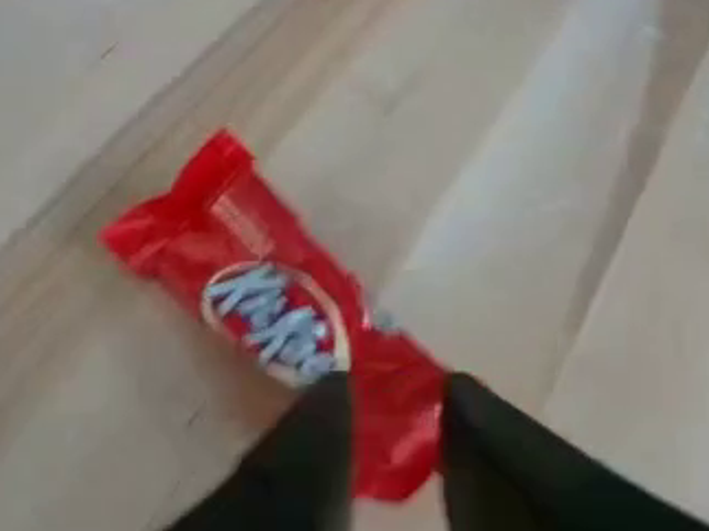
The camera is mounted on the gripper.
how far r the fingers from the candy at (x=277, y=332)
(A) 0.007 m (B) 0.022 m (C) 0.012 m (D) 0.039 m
(D) 0.039 m
